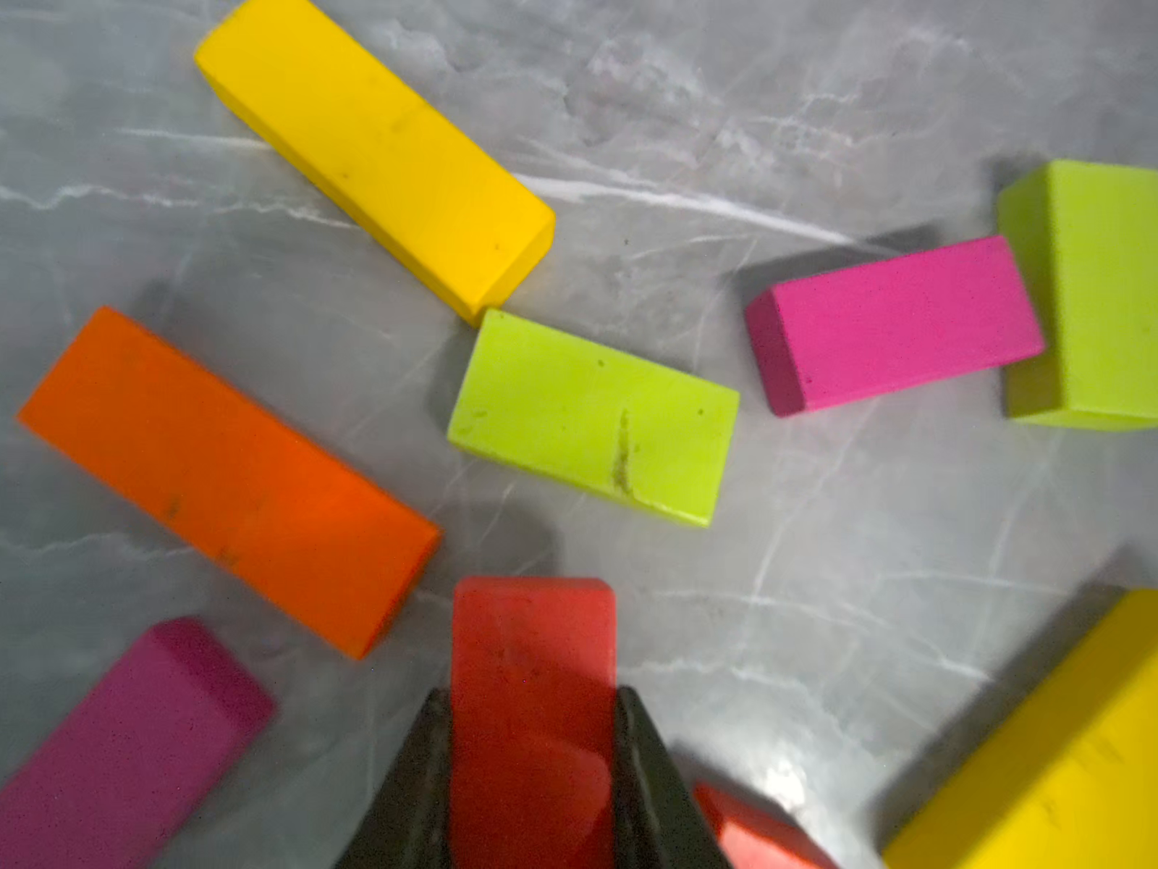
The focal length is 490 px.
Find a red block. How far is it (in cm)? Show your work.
Pixel: (531, 628)
Edge pixels: (452, 722), (613, 724)
Apparent size = sqrt((613 - 452)**2 + (724 - 722)**2) = 161 px
Physical size ~ 2.7 cm
Depth = focal length * physical size / apparent size = 490 * 2.7 / 161 = 8.2 cm
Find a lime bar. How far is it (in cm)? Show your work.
Pixel: (575, 411)
Edge pixels: (466, 375), (725, 461)
Apparent size = sqrt((725 - 466)**2 + (461 - 375)**2) = 273 px
Physical size ~ 6.1 cm
Depth = focal length * physical size / apparent size = 490 * 6.1 / 273 = 10.9 cm
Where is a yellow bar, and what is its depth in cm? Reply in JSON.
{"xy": [305, 85], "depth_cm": 11.7}
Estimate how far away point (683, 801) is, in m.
0.07
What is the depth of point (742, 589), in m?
0.12
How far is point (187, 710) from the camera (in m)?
0.10
